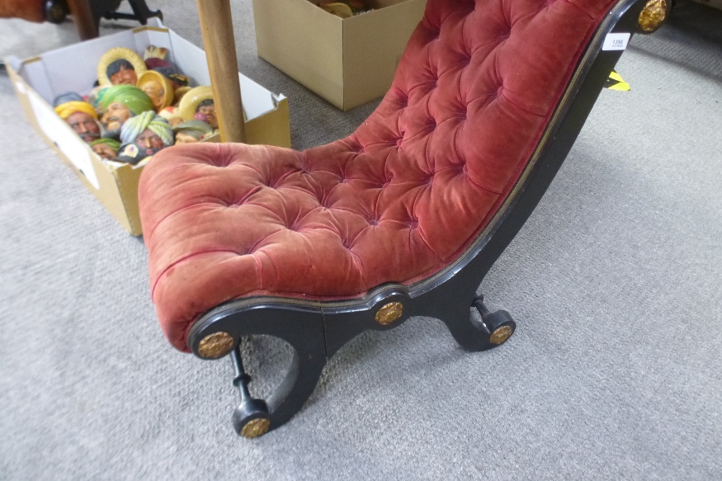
The ebonised wooden frame @ 435,290 — how long is it?
(1) 1.51 m
(2) 0.87 m

(2) 0.87 m

Which of the ebonised wooden frame @ 435,290 and the cardboard box @ 330,36 is the camera farther from?
(1) the cardboard box
(2) the ebonised wooden frame

(1) the cardboard box

